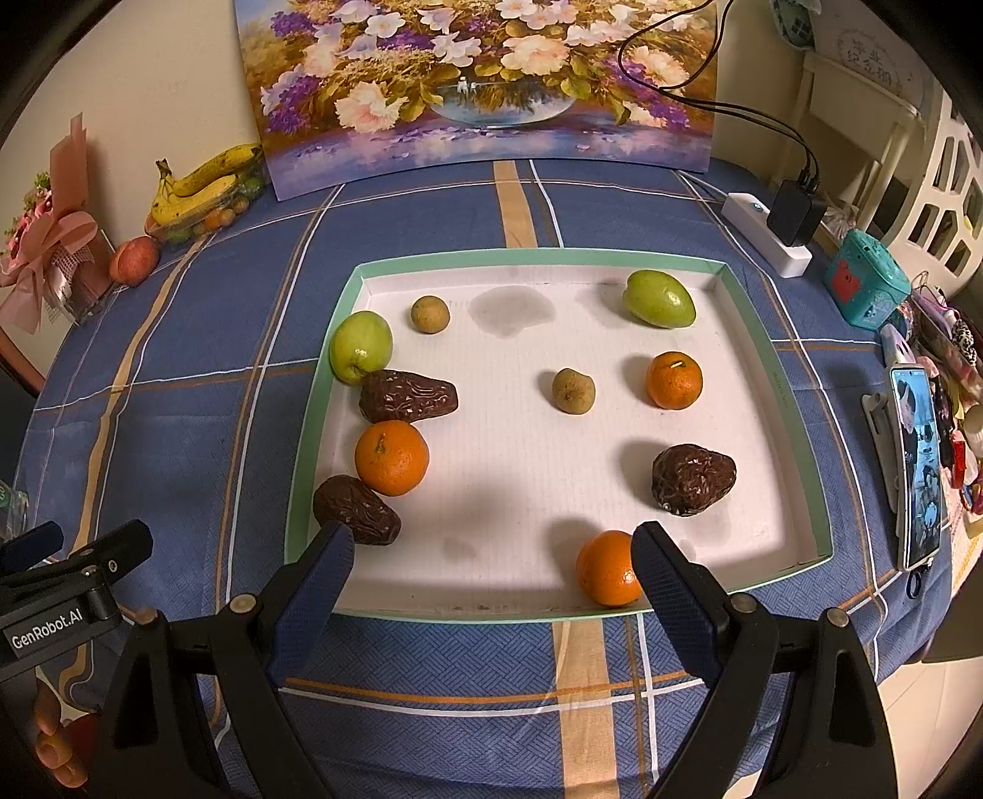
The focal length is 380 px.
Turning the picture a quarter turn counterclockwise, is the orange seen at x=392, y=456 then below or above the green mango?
below
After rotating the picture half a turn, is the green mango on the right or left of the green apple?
left
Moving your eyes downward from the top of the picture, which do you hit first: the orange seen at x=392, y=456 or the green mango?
the green mango
